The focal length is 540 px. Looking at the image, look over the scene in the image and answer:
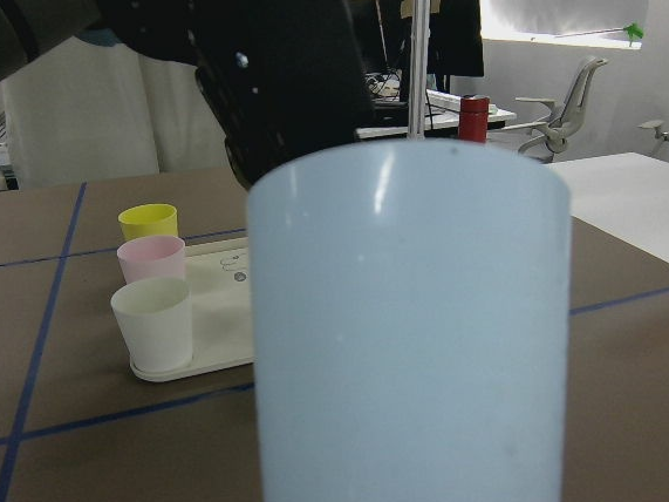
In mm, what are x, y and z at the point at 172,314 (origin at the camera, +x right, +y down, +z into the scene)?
(-154, 61, 512)

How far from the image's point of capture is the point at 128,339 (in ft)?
1.72

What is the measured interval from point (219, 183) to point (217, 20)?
0.95 m

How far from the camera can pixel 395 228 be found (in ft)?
0.43

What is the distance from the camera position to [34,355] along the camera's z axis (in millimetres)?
588

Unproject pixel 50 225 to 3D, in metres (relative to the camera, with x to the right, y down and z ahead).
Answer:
(-0.496, -0.044, 0.941)

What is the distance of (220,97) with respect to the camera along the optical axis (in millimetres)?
235

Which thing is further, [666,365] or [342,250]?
[666,365]

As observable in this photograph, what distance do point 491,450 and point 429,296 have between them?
4.2cm

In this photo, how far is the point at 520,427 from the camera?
13.7 cm

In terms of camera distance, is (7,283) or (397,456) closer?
(397,456)

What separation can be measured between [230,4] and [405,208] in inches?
4.31

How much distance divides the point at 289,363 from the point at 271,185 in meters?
0.05

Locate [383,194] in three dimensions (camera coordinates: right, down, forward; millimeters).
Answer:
(12, -14, 131)

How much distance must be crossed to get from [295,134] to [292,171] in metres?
0.06

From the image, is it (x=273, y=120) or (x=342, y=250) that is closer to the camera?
(x=342, y=250)

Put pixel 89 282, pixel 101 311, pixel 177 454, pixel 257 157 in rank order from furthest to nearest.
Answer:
1. pixel 89 282
2. pixel 101 311
3. pixel 177 454
4. pixel 257 157

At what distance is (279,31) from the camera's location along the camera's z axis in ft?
0.62

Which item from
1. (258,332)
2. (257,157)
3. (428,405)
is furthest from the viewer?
(257,157)

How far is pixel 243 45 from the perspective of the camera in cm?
19.4

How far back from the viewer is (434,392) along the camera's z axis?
0.13m

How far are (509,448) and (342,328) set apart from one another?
5.1 cm

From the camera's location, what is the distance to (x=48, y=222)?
0.95 metres
